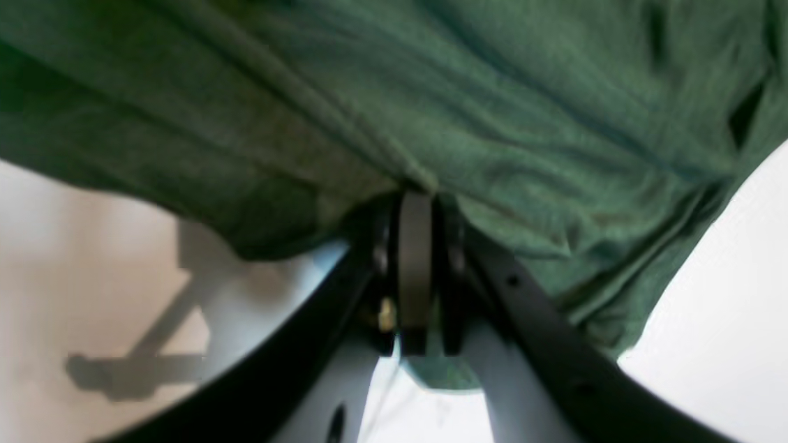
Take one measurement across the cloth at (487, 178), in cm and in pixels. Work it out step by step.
Real size ≈ 28.2 cm
Endpoints: (56, 178), (745, 178)
Apparent size = 745 - 56 = 689 px
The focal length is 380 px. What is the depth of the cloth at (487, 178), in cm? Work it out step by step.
Distance = focal length · real size / apparent size = 380 · 28.2 / 689 = 15.6 cm
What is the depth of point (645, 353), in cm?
23.3
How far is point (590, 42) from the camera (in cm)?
14.8
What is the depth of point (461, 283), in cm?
9.0
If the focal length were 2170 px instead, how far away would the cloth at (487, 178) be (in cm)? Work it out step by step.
Distance = focal length · real size / apparent size = 2170 · 28.2 / 689 = 88.8 cm
